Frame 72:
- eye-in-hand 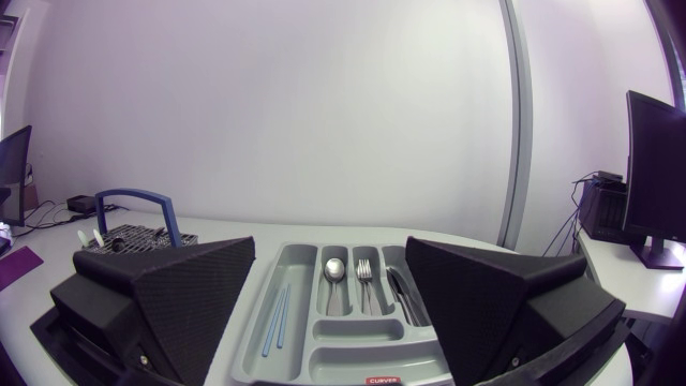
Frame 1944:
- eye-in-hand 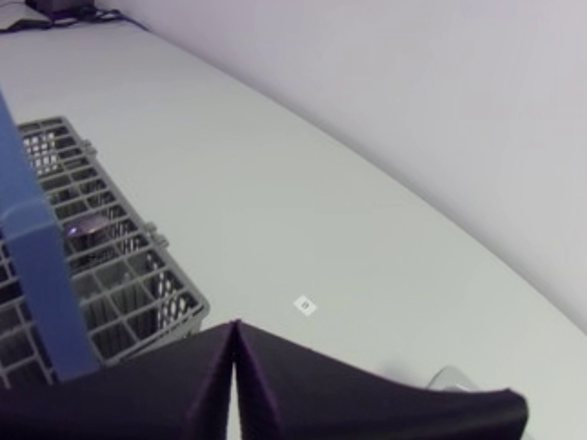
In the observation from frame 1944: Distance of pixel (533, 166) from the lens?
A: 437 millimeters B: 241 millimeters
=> A: 437 millimeters
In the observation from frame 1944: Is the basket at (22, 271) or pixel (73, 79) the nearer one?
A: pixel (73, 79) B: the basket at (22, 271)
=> B: the basket at (22, 271)
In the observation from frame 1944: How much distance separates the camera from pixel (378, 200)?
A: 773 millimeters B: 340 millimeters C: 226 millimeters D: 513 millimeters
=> D: 513 millimeters
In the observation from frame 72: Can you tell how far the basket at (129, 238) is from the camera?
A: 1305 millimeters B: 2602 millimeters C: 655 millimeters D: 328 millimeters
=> D: 328 millimeters
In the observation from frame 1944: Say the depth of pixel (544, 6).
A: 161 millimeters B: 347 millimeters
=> B: 347 millimeters
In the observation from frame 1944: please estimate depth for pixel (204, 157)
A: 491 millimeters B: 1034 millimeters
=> A: 491 millimeters
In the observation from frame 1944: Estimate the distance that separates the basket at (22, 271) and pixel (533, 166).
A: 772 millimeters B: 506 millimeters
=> B: 506 millimeters
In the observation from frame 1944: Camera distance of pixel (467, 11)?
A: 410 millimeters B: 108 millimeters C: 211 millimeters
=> A: 410 millimeters
